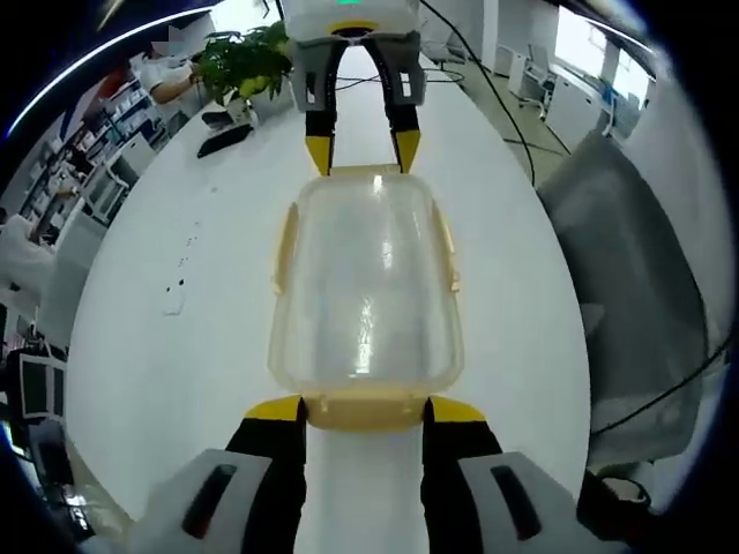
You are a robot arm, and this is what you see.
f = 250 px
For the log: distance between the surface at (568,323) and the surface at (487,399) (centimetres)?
15.0
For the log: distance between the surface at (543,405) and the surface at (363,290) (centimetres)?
23.8
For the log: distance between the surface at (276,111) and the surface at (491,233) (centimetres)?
65.4
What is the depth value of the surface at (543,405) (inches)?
7.6
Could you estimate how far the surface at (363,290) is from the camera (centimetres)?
19.8
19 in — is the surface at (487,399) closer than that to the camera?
Yep.
